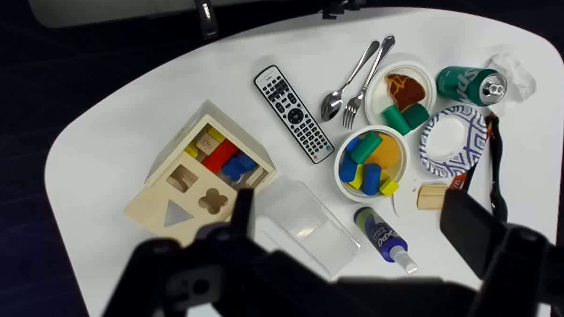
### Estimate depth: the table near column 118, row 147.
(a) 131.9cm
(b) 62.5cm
b

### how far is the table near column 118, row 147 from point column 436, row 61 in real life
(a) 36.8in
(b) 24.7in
b

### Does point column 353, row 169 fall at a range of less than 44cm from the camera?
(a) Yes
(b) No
b

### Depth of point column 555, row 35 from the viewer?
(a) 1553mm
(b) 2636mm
a

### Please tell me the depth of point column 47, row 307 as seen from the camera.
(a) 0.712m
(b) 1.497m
b

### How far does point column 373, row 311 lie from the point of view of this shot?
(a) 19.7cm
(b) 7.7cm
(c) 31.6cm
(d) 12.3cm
b

